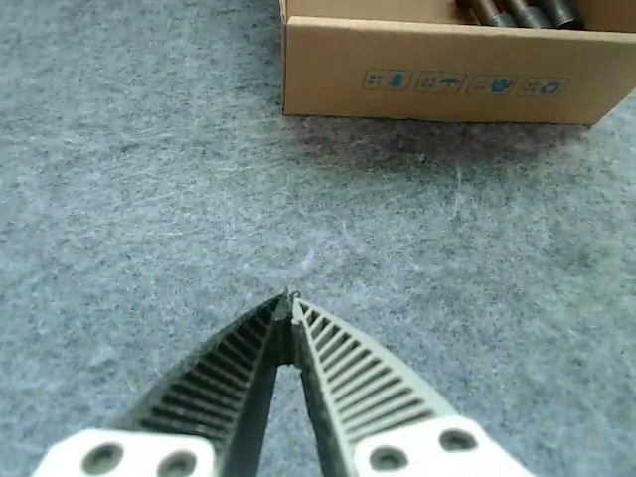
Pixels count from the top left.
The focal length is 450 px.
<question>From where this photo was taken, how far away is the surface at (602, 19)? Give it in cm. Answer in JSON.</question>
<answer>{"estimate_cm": 21.1}</answer>
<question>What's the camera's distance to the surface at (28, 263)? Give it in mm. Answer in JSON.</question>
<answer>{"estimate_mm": 171}</answer>
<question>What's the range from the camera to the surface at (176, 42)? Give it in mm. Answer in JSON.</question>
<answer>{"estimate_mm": 218}</answer>
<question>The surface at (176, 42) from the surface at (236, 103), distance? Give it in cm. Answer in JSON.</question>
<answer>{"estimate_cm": 4.7}</answer>
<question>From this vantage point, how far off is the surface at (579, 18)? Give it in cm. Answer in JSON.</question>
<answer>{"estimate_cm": 22.1}</answer>
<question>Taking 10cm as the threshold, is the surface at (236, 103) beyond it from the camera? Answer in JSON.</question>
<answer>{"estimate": true}</answer>
